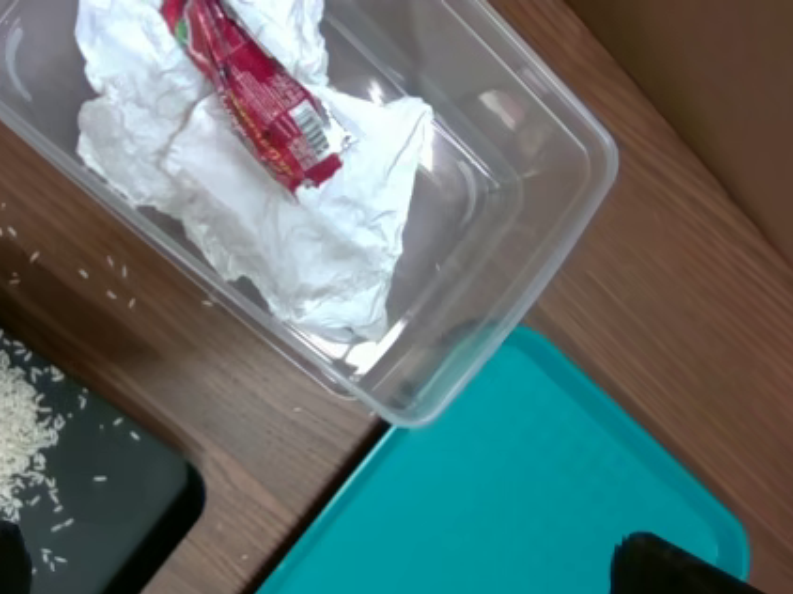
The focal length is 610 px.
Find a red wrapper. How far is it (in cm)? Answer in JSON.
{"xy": [286, 125], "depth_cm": 34.2}
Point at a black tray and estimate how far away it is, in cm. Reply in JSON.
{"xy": [136, 514], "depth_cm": 37.4}
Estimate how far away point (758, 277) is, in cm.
46.8
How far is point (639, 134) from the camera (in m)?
0.435
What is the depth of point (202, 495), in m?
0.382
